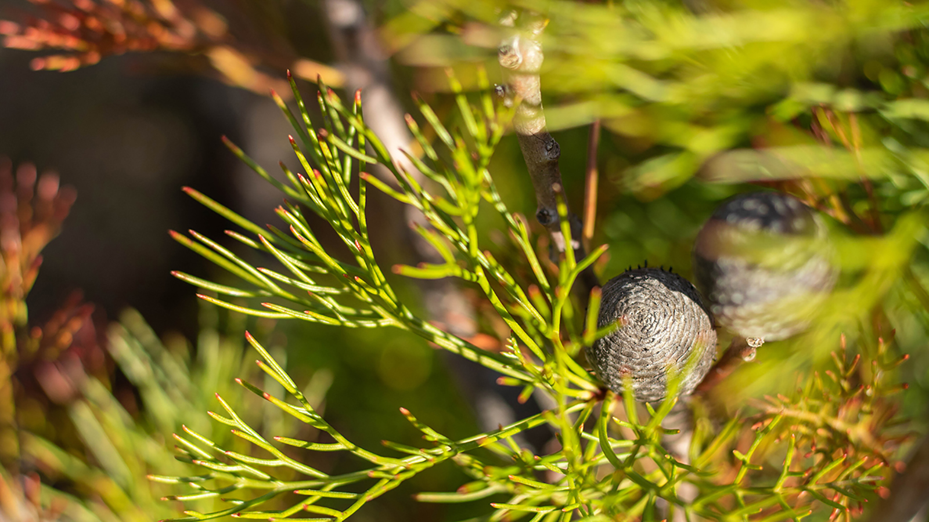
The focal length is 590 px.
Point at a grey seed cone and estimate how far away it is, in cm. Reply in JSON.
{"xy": [764, 265], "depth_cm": 8.0}
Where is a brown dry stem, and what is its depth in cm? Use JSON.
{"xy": [533, 129], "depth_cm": 9.0}
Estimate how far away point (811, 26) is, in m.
0.113
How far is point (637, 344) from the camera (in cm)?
8.8
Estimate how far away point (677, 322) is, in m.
0.088
